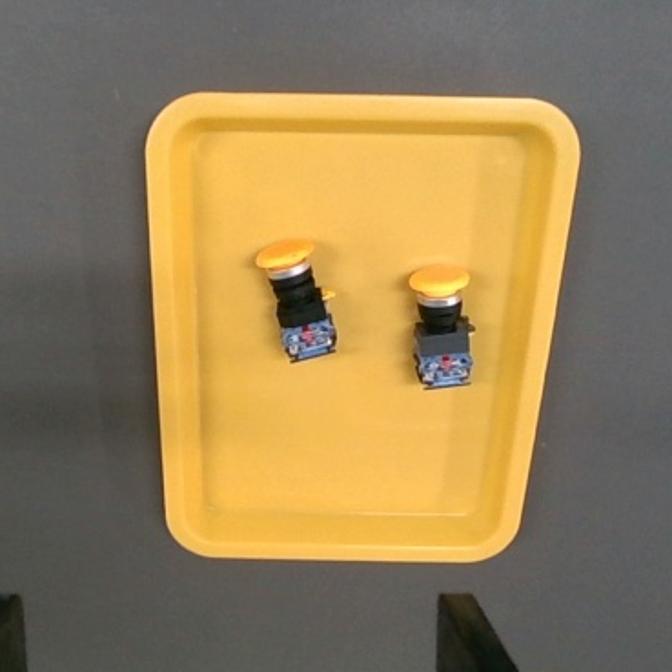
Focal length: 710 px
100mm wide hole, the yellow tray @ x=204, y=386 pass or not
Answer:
no
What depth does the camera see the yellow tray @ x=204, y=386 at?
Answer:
around 519mm
